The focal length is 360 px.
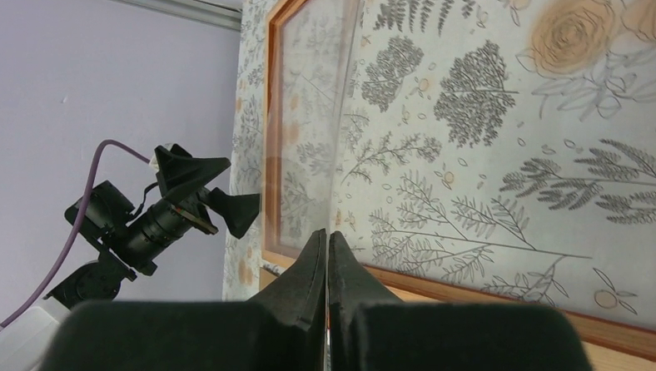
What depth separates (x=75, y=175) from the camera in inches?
24.63

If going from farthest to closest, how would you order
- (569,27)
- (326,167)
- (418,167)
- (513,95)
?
(326,167) > (418,167) > (513,95) > (569,27)

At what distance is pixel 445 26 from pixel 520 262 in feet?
0.529

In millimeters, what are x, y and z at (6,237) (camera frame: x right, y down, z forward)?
(-532, 86, 589)

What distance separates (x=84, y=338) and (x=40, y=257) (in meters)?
0.761

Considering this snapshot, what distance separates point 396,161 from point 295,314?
0.228m

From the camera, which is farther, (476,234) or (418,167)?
(418,167)

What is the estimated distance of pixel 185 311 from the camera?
0.033 meters

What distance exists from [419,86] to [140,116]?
0.577 m

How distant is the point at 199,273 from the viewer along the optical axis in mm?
746

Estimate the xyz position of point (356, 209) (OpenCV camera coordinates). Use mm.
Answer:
(26, 22, 328)

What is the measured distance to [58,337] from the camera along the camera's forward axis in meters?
0.032

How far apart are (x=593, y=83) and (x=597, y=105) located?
0.035 ft

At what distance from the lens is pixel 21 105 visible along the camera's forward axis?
57.9cm

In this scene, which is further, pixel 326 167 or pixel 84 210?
pixel 84 210

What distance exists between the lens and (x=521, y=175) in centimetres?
19.4

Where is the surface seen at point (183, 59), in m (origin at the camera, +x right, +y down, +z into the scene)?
(-0.274, -0.239, 0.687)

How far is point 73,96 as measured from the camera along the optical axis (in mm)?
611

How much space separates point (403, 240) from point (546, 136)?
0.124 meters

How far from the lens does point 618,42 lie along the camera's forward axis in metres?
0.159

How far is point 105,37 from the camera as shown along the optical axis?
0.622 meters

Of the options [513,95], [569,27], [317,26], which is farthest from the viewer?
[317,26]

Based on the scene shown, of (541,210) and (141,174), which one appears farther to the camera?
(141,174)
